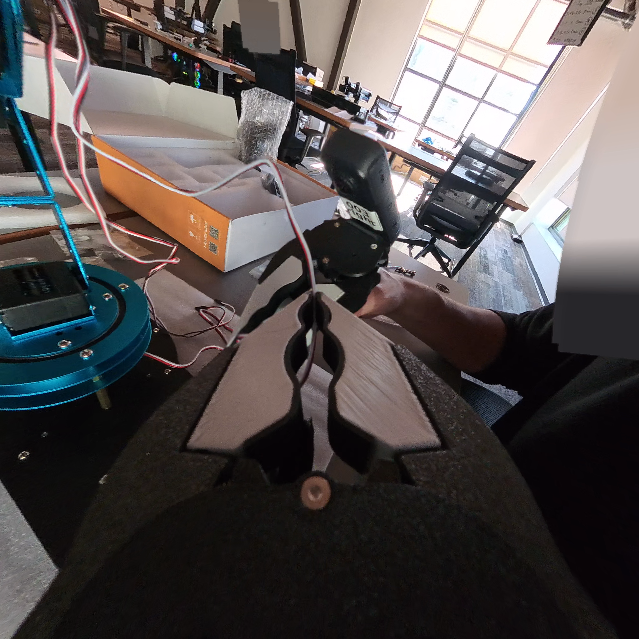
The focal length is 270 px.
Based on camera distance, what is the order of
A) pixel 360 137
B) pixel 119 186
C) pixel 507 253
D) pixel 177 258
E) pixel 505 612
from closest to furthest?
pixel 505 612
pixel 360 137
pixel 177 258
pixel 119 186
pixel 507 253

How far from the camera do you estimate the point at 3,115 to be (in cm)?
15.4

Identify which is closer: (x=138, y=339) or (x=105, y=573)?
(x=105, y=573)

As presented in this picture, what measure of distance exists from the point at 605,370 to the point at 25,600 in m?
0.461

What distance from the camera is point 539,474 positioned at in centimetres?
25.0

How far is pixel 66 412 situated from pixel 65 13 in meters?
0.331

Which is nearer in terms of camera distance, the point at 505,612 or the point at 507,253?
the point at 505,612

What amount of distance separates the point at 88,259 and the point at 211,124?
21.13 inches

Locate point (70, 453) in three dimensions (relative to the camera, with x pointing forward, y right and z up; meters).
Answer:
(0.194, -0.180, -0.097)

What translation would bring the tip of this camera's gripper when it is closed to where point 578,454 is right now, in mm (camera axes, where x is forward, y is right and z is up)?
(77, 222, -130)

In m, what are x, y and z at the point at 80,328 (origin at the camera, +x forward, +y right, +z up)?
(0.191, -0.171, -0.006)

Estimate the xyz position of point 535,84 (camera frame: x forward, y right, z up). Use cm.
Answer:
(437.6, 352.8, 383.2)

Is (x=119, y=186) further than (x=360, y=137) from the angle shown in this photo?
Yes

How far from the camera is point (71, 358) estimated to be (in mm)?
173

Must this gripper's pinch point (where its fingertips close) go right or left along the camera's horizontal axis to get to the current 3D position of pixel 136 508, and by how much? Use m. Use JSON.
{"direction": "left", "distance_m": 0.036}

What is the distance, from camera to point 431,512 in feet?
0.161

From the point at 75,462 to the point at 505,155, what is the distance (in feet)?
7.560

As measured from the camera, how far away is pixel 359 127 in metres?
2.307

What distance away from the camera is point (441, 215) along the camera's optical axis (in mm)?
2080

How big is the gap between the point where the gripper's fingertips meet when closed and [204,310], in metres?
0.226

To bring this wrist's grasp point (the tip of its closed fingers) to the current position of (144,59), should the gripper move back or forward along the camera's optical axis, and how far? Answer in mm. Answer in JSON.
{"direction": "forward", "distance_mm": 2819}

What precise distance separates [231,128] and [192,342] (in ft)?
2.010

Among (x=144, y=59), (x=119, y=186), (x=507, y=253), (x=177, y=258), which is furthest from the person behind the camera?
(x=507, y=253)

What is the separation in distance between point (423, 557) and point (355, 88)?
473.7 centimetres

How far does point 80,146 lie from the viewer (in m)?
0.349

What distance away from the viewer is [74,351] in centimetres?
17.7

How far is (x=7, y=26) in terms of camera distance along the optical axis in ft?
0.353
